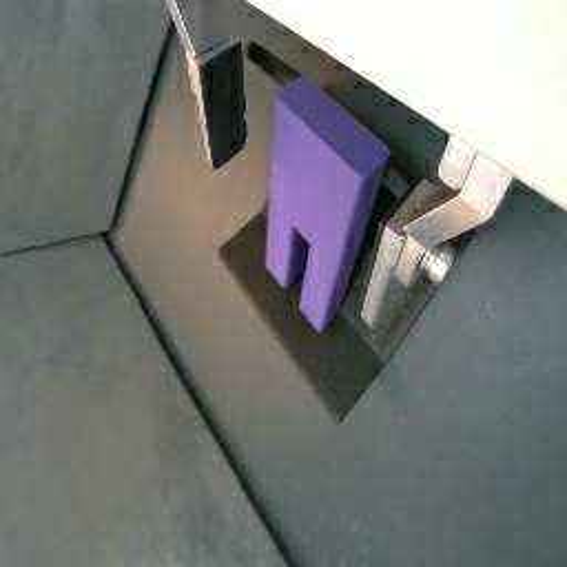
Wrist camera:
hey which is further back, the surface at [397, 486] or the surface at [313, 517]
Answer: Between the surface at [397, 486] and the surface at [313, 517], the object deeper in the scene is the surface at [313, 517].
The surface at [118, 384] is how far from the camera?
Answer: The distance between the lens and the surface at [118, 384] is 325 mm.
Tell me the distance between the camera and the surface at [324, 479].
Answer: The range from the camera to the surface at [324, 479] is 254 mm.
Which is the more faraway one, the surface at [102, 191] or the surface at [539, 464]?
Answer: For the surface at [102, 191] versus the surface at [539, 464], the deeper object is the surface at [102, 191].
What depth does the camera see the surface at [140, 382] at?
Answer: The camera sees the surface at [140, 382] at a depth of 325 mm.
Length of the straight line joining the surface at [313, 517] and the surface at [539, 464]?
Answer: The vector from the surface at [313, 517] to the surface at [539, 464] has a length of 151 mm.
